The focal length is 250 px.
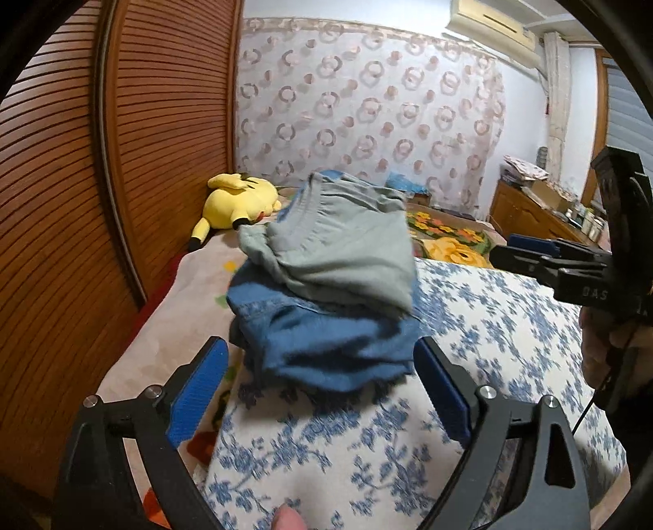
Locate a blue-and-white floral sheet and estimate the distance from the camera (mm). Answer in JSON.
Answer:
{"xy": [509, 326], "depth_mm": 290}

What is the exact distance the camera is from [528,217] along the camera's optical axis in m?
1.391

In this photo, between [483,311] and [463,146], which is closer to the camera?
[483,311]

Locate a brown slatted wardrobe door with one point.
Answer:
(82, 183)

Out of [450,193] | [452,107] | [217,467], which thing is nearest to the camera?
[217,467]

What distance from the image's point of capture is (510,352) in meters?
0.252

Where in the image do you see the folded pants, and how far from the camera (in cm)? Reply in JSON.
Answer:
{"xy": [338, 253], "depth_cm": 20.4}

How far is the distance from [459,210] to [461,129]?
0.737m

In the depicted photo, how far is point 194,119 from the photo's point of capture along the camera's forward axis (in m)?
0.685

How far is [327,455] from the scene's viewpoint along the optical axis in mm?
166

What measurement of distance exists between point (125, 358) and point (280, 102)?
1.953 metres

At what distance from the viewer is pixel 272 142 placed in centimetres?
183.1

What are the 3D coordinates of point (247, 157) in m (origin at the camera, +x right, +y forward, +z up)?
(-0.616, 1.928, 0.995)

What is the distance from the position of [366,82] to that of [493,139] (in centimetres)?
116.1

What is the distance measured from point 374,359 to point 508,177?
2335 millimetres

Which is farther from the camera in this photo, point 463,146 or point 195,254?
point 463,146

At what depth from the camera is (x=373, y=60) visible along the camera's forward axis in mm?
1358

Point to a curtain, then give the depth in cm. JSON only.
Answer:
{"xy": [367, 114], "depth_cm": 163.6}

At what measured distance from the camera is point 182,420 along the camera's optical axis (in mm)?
63

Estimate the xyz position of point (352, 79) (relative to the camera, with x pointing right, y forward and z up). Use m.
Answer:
(0.239, 1.477, 1.468)

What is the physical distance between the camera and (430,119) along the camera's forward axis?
5.188 ft

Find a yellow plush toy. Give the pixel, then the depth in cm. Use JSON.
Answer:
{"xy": [236, 203], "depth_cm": 83.3}
